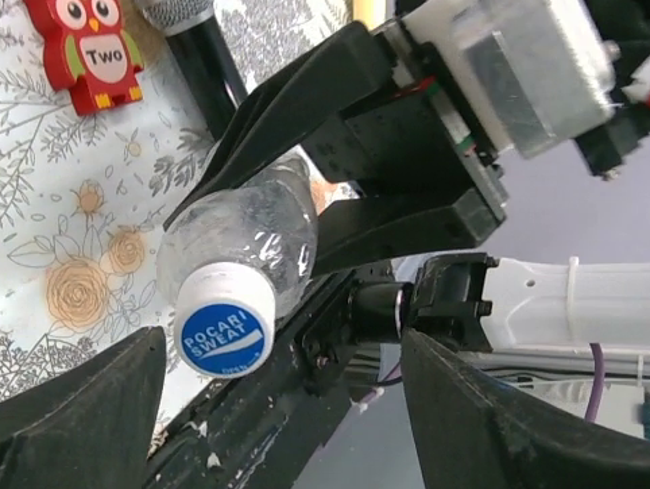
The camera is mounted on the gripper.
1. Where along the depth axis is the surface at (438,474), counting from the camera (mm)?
109 mm
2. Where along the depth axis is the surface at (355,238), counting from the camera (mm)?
222 mm
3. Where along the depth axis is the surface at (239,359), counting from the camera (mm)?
154 mm
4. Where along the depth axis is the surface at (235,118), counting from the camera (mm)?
251 mm
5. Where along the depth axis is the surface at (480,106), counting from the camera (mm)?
189 mm
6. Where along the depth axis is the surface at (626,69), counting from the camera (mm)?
146 mm
